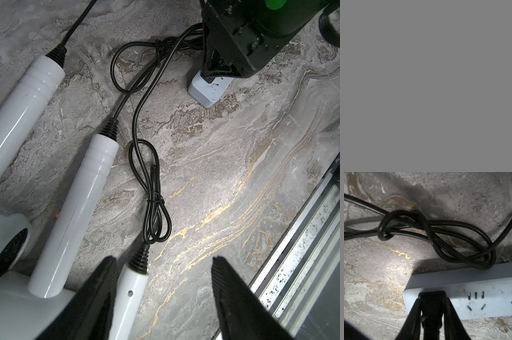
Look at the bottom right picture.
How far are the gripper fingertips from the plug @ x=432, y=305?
0.4 in
